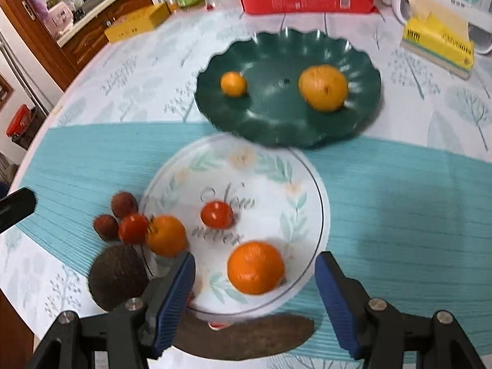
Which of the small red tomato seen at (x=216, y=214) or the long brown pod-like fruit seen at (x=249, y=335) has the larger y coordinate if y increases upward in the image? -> the small red tomato
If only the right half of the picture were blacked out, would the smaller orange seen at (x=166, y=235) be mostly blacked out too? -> no
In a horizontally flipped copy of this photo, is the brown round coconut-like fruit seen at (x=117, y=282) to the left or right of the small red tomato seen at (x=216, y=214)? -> right
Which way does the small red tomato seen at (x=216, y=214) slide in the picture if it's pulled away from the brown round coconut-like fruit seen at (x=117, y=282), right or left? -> right
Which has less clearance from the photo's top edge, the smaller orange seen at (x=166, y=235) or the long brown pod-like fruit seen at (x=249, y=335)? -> the smaller orange
